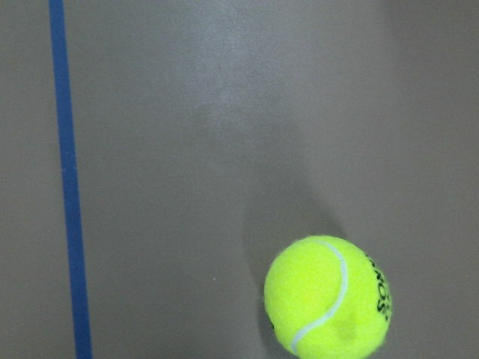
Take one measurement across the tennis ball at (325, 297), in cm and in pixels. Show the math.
True span ≈ 6.4 cm
Edge pixels: (264, 297), (390, 297)
Apparent span = 390 - 264 = 126 px
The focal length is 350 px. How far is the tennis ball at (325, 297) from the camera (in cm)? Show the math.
Distance from the camera = focal length × true span / apparent span = 350 × 6.4 / 126 = 17.8 cm
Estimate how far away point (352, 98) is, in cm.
24.6
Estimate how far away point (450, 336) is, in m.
0.228
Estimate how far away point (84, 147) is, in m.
0.229
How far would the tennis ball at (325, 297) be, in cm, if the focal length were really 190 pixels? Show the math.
Distance from the camera = focal length × true span / apparent span = 190 × 6.4 / 126 = 9.7 cm
